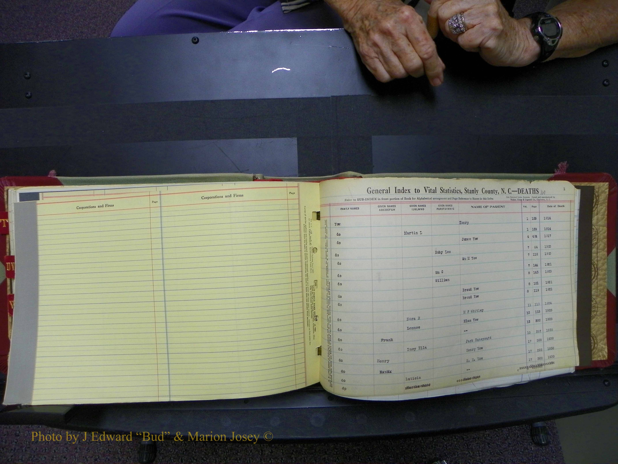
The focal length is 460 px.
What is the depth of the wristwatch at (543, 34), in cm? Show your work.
Edge pixels: (532, 13), (545, 60)
True size ≈ 6.1 cm
Apparent size = √((545 − 532)² + (60 − 13)²) = 49 px
Distance = focal length × true size ÷ apparent size = 460 × 6.1 ÷ 49 = 57.3 cm
